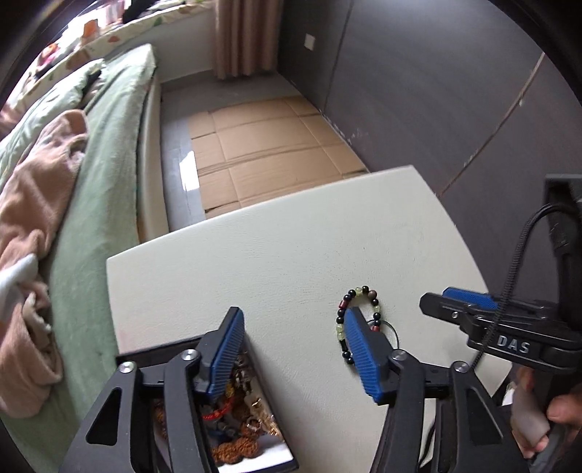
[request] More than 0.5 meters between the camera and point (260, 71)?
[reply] Yes
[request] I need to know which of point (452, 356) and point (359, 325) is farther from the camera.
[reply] Point (452, 356)
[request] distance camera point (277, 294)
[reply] ~0.202 meters
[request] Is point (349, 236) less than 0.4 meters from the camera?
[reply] Yes
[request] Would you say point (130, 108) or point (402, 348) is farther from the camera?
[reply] Point (130, 108)
